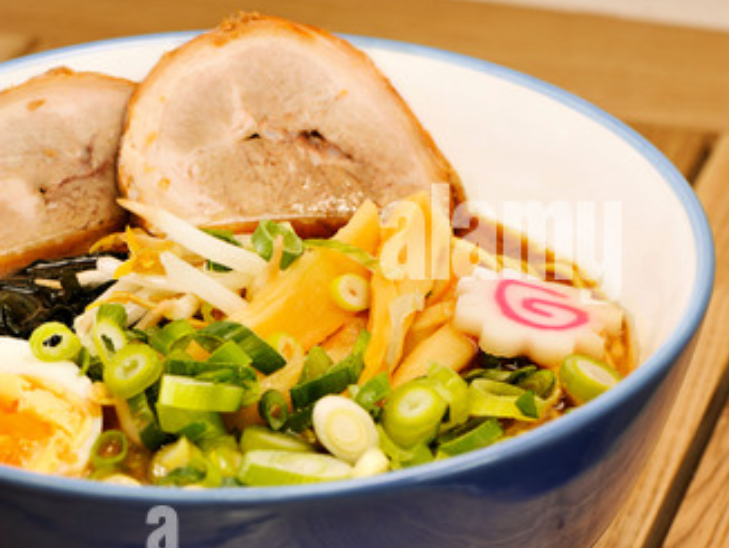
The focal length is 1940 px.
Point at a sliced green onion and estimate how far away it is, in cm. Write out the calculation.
Position in the image: (289, 468)
Edges: (238, 473), (352, 468)
Size in pixels = √((352 - 238)² + (473 - 468)²) = 114 px
Actual size ≈ 2.2 cm
Depth = focal length · actual size / size in pixels = 1940 · 2.2 / 114 = 37.4 cm
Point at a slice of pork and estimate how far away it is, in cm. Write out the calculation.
Position in the image: (271, 130)
Edges: (128, 121), (437, 148)
Size in pixels = √((437 - 128)² + (148 - 121)²) = 310 px
Actual size ≈ 8.0 cm
Depth = focal length · actual size / size in pixels = 1940 · 8.0 / 310 = 50.1 cm
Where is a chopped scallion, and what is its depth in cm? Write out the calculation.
Position in the image: (345, 428)
Edges: (318, 401), (365, 450)
Size in pixels = √((365 - 318)² + (450 - 401)²) = 68 px
Actual size ≈ 1.4 cm
Depth = focal length · actual size / size in pixels = 1940 · 1.4 / 68 = 39.9 cm
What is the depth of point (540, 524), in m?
0.387
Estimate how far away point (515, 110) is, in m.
0.489
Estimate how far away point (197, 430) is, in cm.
39.1
